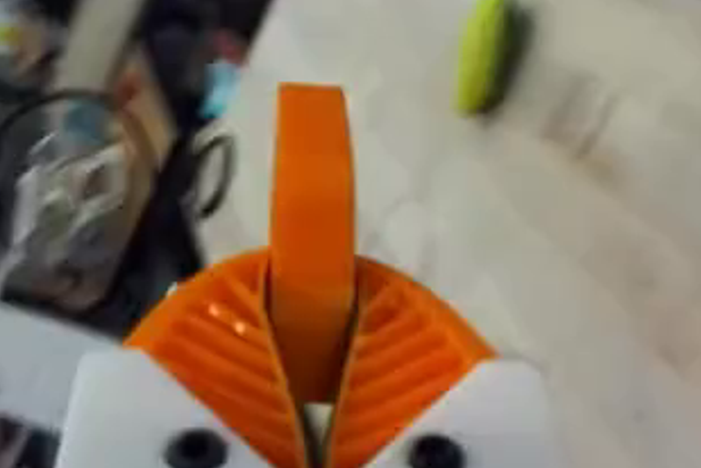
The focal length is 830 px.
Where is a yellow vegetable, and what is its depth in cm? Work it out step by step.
Pixel: (484, 48)
Opposite edges: (458, 41), (523, 54)
Span in the image = √((523 - 458)² + (54 - 41)²) = 66 px
True span ≈ 4.4 cm
Distance = focal length × true span / span in the image = 830 × 4.4 / 66 = 55.3 cm
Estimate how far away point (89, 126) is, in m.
1.696
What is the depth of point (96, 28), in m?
2.309
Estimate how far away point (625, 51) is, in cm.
46.7
